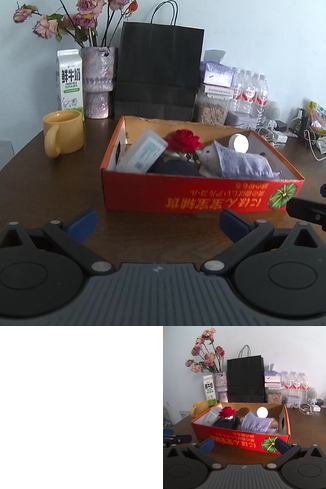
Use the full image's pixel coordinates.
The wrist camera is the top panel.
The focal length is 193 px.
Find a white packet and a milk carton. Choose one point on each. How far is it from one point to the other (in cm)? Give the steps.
White packet: at (144, 152), depth: about 28.9 cm
Milk carton: at (69, 81), depth: about 48.6 cm
Gap in the image plane: about 32.7 cm
Depth gap = 48.6 - 28.9 = 19.7 cm
Total distance = sqrt(gap in the image plane^2 + depth gap^2) = sqrt(32.7^2 + 19.7^2) = 38.2 cm
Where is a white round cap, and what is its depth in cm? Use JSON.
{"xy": [238, 143], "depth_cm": 34.9}
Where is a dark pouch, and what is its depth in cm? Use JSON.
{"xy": [173, 169], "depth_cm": 30.0}
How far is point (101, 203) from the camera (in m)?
0.283
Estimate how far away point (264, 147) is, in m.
0.390
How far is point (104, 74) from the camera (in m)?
0.534
